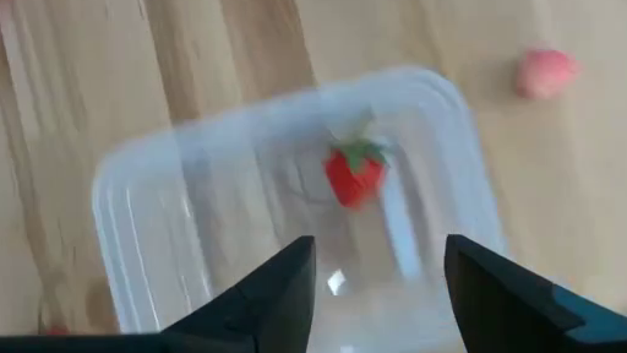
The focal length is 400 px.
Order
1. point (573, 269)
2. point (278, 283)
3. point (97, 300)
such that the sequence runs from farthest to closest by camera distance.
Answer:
point (97, 300)
point (573, 269)
point (278, 283)

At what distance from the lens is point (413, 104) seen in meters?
0.222

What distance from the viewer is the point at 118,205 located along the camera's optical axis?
0.234 m

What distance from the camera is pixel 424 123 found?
0.221 meters

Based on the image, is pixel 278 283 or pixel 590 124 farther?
pixel 590 124

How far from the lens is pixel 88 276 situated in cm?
23.4

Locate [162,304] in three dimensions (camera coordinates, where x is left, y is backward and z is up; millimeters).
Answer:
(85, -229, -73)

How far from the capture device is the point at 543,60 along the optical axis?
0.197 m

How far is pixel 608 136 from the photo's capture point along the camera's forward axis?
211mm

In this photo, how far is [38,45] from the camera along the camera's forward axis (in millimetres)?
245

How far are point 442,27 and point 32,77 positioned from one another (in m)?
0.240

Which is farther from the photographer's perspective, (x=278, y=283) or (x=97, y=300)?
(x=97, y=300)

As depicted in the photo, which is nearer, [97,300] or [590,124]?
[590,124]

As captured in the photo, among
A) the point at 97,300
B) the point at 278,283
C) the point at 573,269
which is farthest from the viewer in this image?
the point at 97,300

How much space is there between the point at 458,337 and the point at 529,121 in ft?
0.421

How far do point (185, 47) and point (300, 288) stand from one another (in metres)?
0.195

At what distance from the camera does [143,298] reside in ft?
0.755

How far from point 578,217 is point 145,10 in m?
0.276

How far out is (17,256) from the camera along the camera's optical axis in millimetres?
238

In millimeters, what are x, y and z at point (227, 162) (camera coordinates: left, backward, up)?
(48, -230, 8)

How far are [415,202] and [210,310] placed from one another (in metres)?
0.170

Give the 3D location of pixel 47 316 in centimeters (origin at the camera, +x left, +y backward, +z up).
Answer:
(15.1, -23.5, -8.0)

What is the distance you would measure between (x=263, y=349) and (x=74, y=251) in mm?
217
